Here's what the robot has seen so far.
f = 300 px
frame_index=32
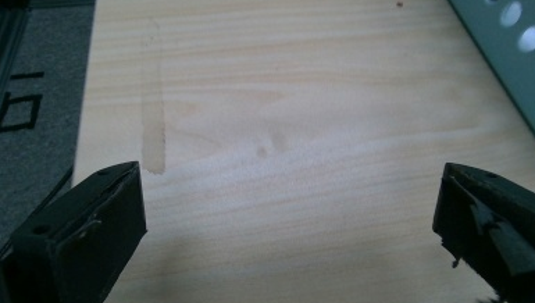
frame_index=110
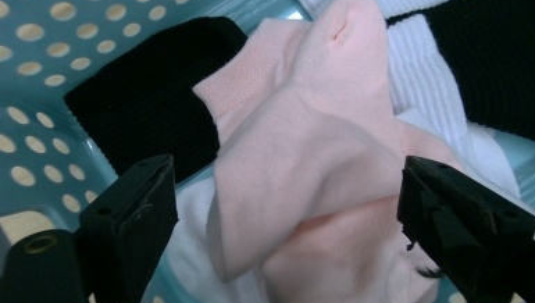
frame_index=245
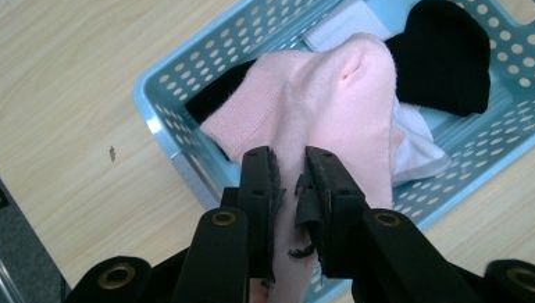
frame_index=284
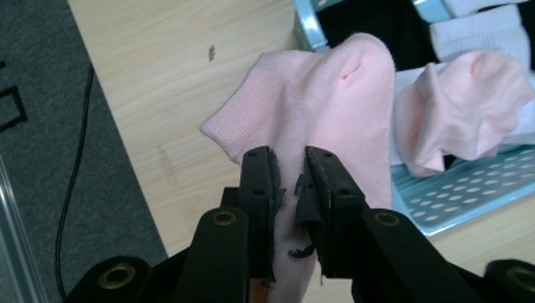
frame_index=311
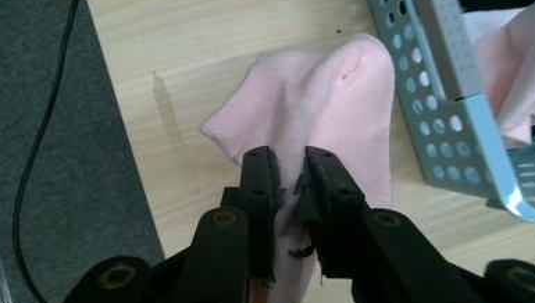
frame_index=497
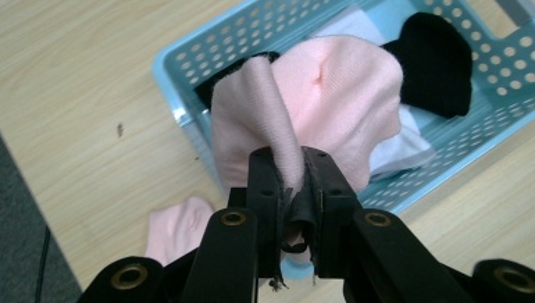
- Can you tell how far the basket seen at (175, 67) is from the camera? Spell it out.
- Twenty-seven centimetres.
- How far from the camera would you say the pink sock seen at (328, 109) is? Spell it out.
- Twelve centimetres.
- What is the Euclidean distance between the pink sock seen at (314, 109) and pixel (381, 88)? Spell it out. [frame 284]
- Three centimetres.
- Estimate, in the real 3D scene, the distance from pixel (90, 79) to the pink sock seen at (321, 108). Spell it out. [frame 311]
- Eighty-seven centimetres.
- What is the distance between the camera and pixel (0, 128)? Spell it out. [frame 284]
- Ninety-one centimetres.
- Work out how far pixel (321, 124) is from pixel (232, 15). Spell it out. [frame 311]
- Thirteen centimetres.
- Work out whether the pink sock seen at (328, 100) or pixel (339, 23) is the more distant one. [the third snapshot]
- Pixel (339, 23).
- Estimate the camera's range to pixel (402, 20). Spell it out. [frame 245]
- Thirty centimetres.
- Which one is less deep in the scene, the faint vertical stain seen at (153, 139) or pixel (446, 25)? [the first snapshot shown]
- The faint vertical stain seen at (153, 139).
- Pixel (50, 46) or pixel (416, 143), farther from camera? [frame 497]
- Pixel (50, 46).
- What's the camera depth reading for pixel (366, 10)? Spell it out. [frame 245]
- Thirty centimetres.
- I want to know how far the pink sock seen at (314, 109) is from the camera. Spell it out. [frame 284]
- Twelve centimetres.
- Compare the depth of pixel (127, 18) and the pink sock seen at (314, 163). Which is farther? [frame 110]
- Pixel (127, 18).
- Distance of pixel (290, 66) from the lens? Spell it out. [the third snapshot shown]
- Fourteen centimetres.
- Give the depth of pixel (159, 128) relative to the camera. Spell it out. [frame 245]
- Twenty-two centimetres.
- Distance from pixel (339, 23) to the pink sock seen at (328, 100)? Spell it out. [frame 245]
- Twenty-one centimetres.
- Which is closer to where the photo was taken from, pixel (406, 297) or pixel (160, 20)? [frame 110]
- Pixel (406, 297).
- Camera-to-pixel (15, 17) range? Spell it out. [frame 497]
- Thirty-four centimetres.
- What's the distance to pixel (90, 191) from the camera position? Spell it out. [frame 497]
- Thirty-one centimetres.
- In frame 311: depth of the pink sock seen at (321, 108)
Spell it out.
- Twelve centimetres.
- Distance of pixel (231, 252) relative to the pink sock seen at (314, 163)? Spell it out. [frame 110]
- Four centimetres.
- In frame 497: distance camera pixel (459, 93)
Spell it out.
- Thirty centimetres.
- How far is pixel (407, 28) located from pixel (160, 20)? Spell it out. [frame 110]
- Twelve centimetres.
